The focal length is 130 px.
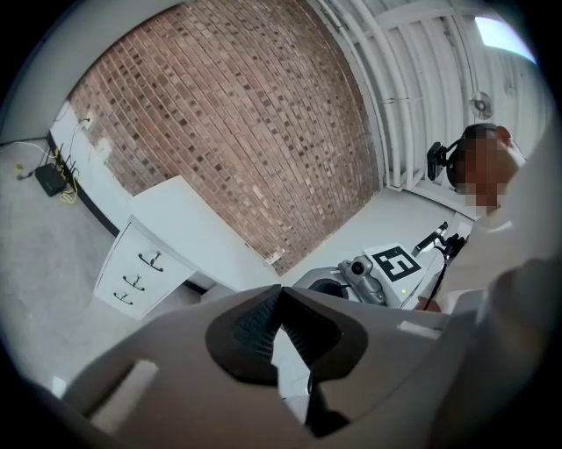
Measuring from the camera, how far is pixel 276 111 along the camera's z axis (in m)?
0.792

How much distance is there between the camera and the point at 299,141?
3.151ft

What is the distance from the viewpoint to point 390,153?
1250mm

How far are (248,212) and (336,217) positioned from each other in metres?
1.035

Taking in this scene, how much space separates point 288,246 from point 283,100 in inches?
52.24

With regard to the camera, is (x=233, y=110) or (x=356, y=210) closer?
(x=233, y=110)

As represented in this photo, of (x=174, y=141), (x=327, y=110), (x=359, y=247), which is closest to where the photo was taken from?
(x=174, y=141)

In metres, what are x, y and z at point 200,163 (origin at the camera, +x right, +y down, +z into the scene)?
(-0.540, -0.394, 0.758)

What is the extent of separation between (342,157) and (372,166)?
600 mm

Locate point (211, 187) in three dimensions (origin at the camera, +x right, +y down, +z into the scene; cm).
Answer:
(-49.8, -25.1, 85.2)

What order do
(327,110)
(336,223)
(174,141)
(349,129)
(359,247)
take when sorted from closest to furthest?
(174,141), (327,110), (349,129), (359,247), (336,223)

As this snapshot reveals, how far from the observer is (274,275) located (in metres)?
1.221

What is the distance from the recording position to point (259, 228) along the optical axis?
116.0cm

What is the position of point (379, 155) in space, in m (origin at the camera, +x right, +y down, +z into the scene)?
(1.274, -0.878, 1.390)

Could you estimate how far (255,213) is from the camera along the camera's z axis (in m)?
1.085

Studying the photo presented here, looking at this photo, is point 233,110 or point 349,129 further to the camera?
point 349,129

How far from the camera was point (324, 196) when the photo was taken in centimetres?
130.7

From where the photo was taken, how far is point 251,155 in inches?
34.36

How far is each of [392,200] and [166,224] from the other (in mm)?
2198

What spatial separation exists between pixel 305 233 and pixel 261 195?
2.175ft

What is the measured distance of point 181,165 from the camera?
708mm

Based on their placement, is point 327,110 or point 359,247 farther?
point 359,247

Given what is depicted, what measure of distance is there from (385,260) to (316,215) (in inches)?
49.15
